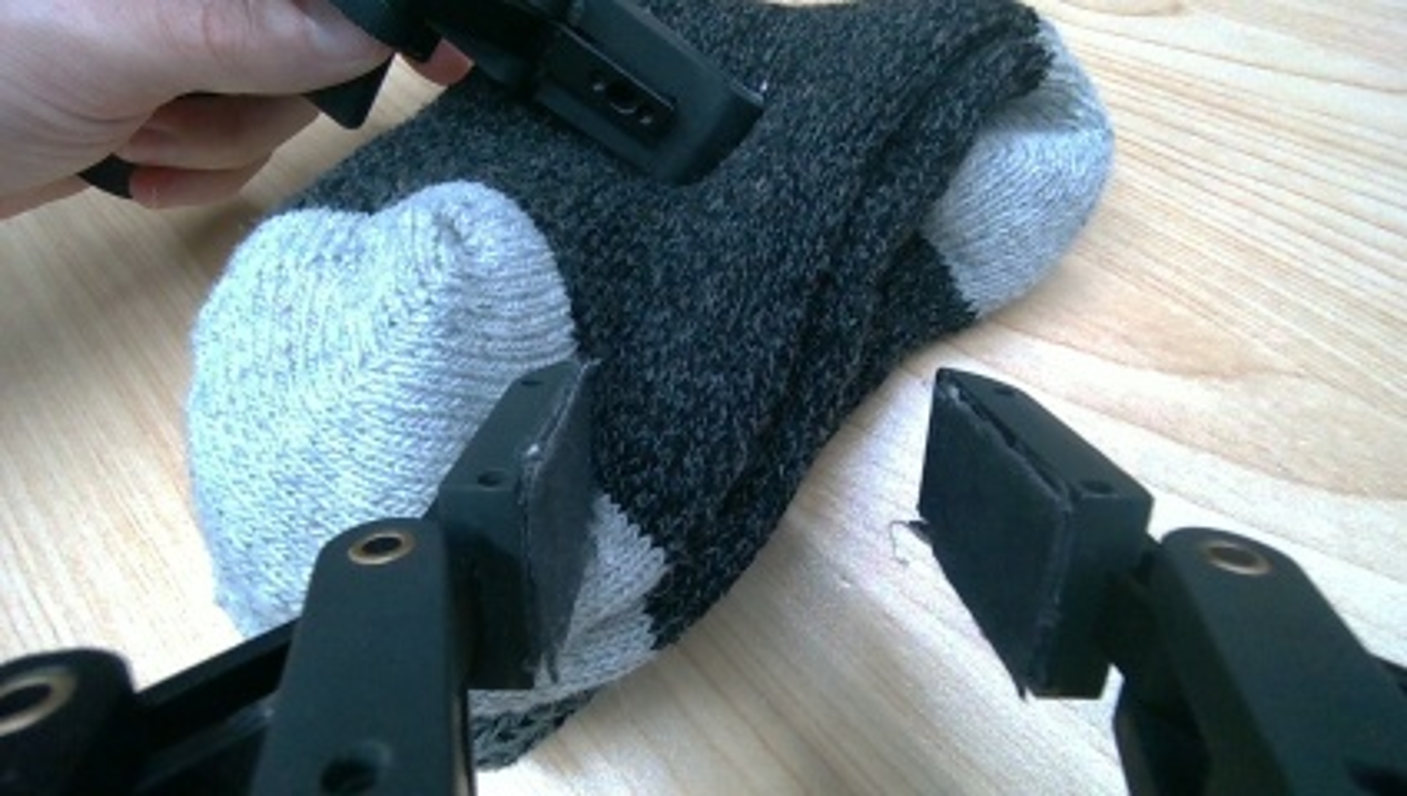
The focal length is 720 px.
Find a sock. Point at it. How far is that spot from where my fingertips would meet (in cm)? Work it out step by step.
Where the fingertips would meet: pixel (759, 439), depth ≈ 11.2 cm
Sock: pixel (768, 316), depth ≈ 12.3 cm
Ahead = object depth - fingertip depth = 12.3 - 11.2 = 1.1 cm
Right of the fingertips ≈ 0.2 cm
Down from the fingertips ≈ -2.0 cm
Straight-line distance = sqrt(ahead^2 + right^2 + down^2) = sqrt(1.1^2 + 0.2^2 + (-2.0)^2) = 2.3 cm
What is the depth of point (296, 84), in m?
0.150
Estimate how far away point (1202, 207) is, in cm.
16.4
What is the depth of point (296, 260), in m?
0.114
